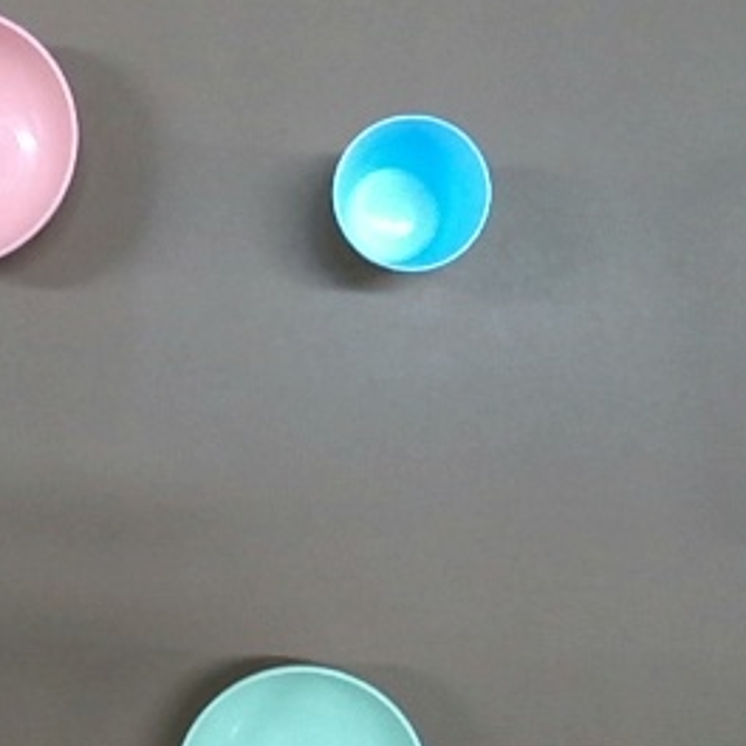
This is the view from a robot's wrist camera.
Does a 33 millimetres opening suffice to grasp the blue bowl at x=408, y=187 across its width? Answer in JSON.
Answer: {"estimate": false}
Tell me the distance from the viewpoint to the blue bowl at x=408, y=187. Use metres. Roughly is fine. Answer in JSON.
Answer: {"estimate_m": 0.58}
